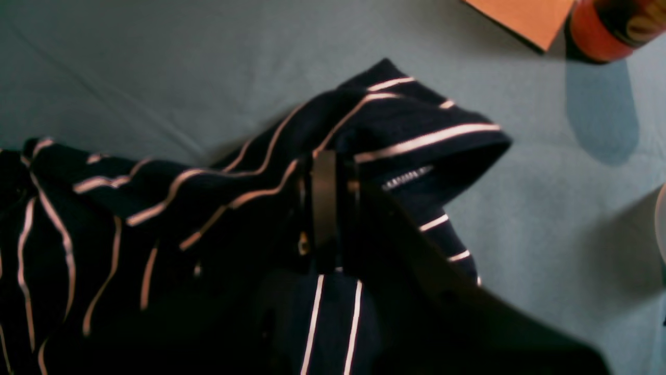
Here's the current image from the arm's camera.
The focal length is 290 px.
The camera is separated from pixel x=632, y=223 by 0.215 m.
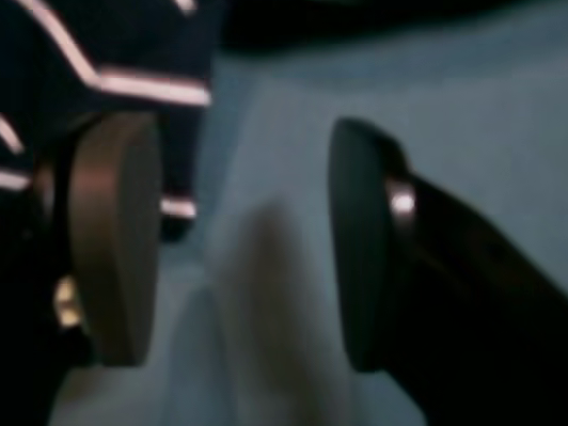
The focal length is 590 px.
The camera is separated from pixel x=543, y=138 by 0.128 m.
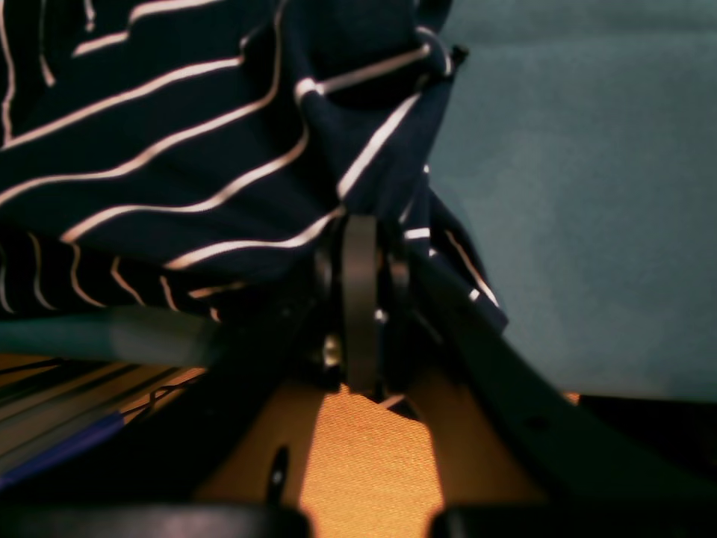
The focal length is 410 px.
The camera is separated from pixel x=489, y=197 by 0.196 m.
